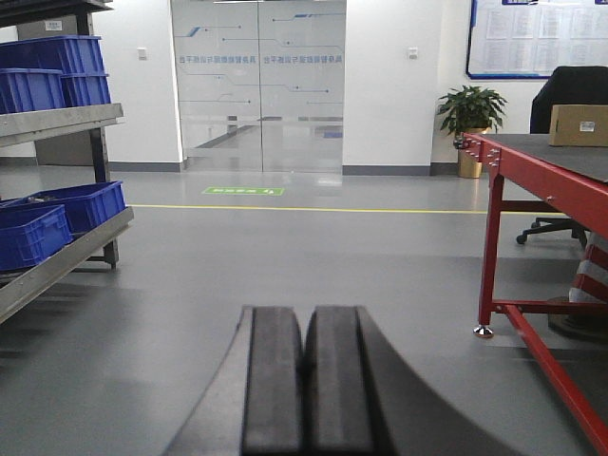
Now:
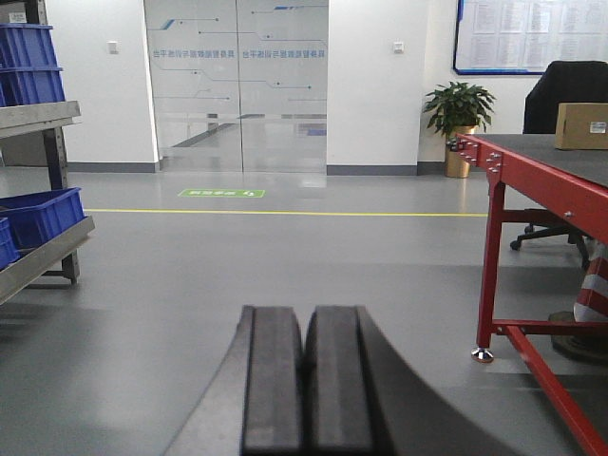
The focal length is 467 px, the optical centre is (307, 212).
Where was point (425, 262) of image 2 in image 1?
[434, 254]
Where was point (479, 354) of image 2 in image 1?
[480, 331]
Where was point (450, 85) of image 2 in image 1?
[463, 89]
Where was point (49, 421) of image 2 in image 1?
[103, 377]
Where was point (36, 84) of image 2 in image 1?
[88, 88]
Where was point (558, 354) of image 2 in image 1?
[552, 332]
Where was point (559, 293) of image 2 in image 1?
[559, 281]
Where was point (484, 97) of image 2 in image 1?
[496, 100]
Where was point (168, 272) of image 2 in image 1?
[197, 259]
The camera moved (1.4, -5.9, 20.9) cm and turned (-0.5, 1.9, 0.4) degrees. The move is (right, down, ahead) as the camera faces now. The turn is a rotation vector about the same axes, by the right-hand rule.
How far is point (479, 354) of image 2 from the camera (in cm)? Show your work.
Same point in image 1: (480, 331)
Lens distortion: small
Without the rotation = (480, 331) rotated by (0.5, -1.9, -0.4) degrees = (463, 324)
Shift in y = 324 - 354 = -30 px
Pixels from centre = 324 - 212 = 112 px
Depth = (focal length * move down - pixels from centre * move ahead) / shift = (467 * (-5.9) - 112 * 20.9) / (-30) = (-2755.3 - 2340.8) / (-30) = -5096.1 / (-30) = 169.9 cm
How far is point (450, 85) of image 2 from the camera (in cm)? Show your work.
Same point in image 1: (463, 89)
Lens distortion: small
Without the rotation = (463, 89) rotated by (0.5, -1.9, -0.4) degrees = (445, 85)
Shift in x = 445 - 450 = -5 px, too small to triangulate
Estimated depth ~ 473.4 cm
